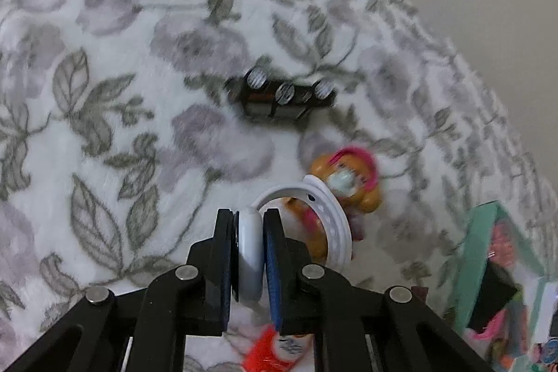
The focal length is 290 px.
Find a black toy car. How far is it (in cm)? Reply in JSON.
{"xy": [262, 96], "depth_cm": 16.3}
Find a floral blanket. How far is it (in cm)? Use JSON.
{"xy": [57, 140], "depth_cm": 14.8}
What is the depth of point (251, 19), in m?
0.219
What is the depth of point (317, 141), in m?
0.194
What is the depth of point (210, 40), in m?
0.202
